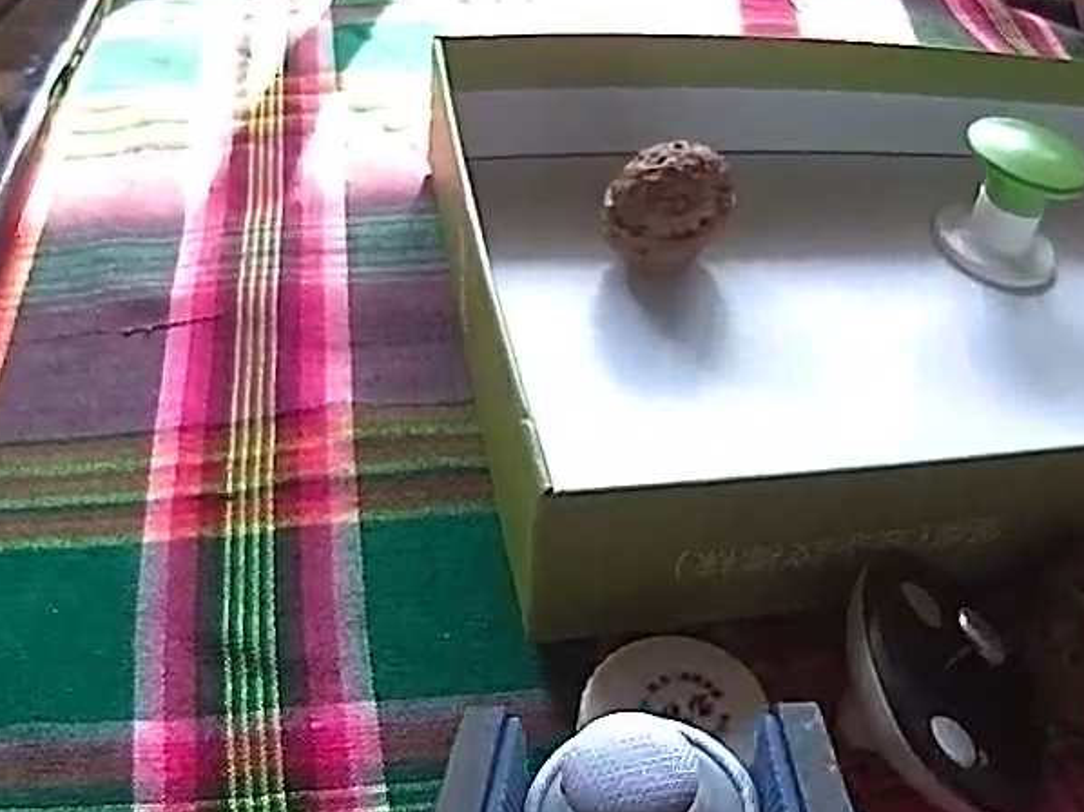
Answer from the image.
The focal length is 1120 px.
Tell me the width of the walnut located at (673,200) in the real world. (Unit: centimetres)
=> Approximately 3.0 cm.
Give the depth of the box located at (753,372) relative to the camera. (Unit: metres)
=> Approximately 0.231 m.
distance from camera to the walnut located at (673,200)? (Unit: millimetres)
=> Approximately 230 mm.
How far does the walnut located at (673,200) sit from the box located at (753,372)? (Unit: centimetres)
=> Approximately 4.0 cm.
